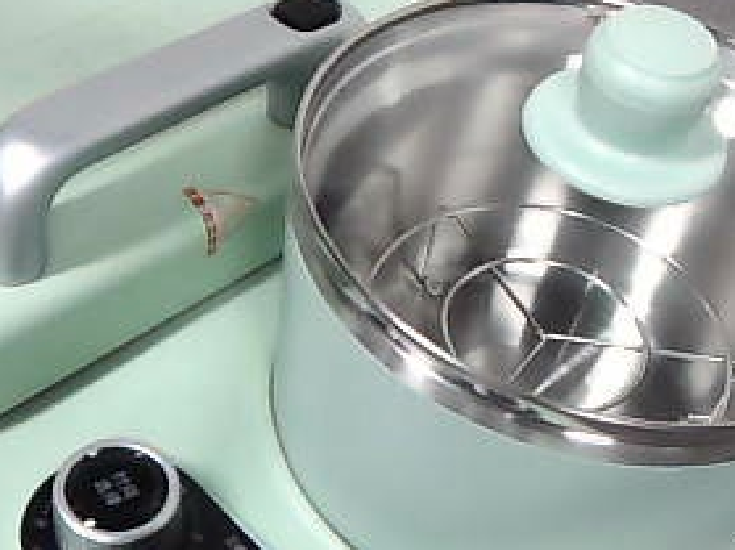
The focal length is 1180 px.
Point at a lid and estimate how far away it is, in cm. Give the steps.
Location: (654, 164)
Opposite edges: (555, 443), (652, 6)
Apparent size = √((652 - 555)² + (443 - 6)²) = 448 px
Real size ≈ 10.3 cm
Distance = focal length × real size / apparent size = 1180 × 10.3 / 448 = 27.1 cm
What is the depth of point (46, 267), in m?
0.328
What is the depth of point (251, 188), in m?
0.367
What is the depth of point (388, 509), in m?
0.307
